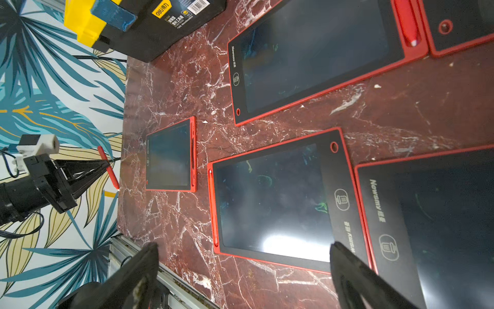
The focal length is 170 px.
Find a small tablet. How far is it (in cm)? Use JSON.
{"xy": [170, 144], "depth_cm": 40.5}
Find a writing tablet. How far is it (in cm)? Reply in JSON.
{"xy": [428, 196], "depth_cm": 14.4}
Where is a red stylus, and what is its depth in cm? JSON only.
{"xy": [100, 148], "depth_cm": 41.2}
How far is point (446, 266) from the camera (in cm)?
13.6
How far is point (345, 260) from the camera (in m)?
0.08
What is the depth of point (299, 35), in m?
0.22
